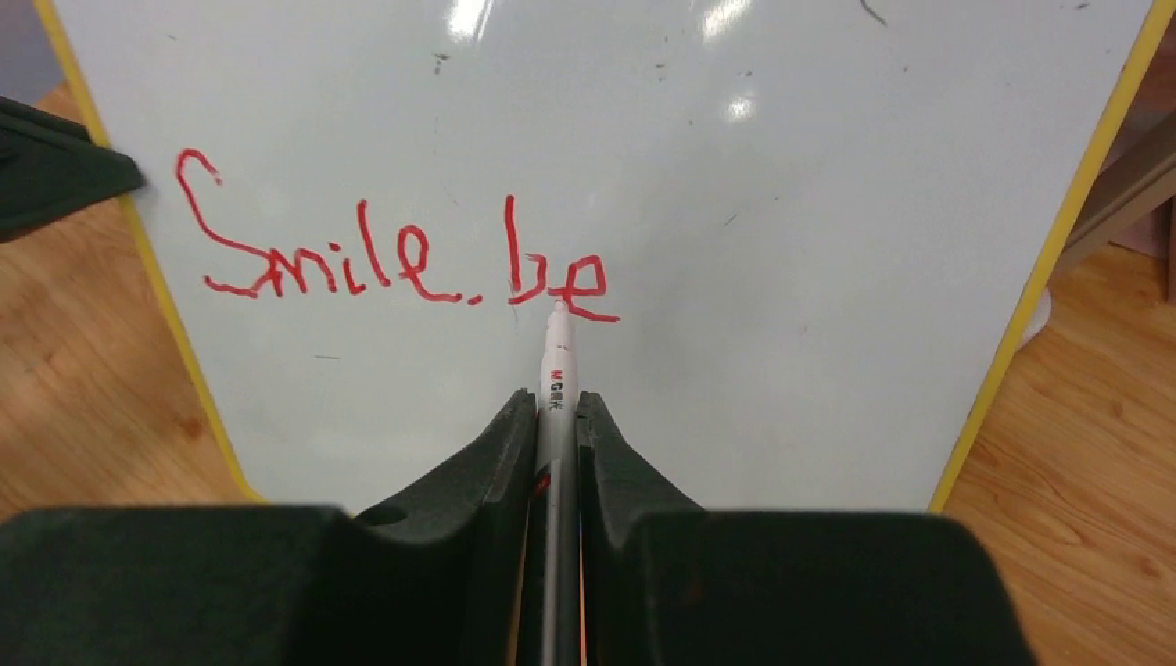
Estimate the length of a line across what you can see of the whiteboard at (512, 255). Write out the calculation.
True size ~ 33.4 cm
Opposite edges: (154, 255), (1036, 255)
Size in the image = 1036 - 154 = 882 px
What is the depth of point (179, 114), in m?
0.21
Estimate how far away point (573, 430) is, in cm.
13.1
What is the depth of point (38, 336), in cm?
41.9
